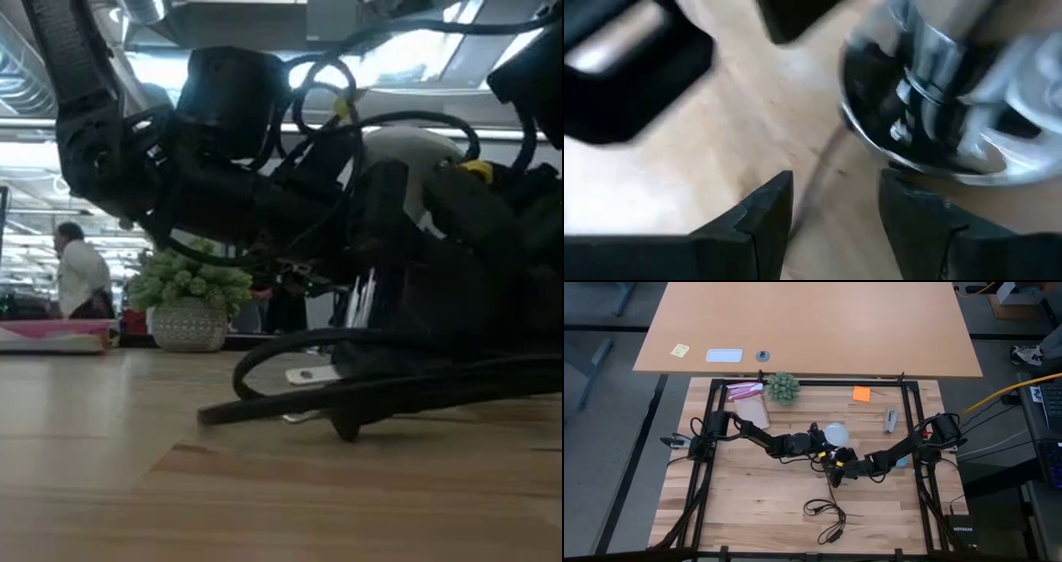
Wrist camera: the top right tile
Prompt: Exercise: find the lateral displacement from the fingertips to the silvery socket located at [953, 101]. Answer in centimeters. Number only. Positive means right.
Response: 4.1

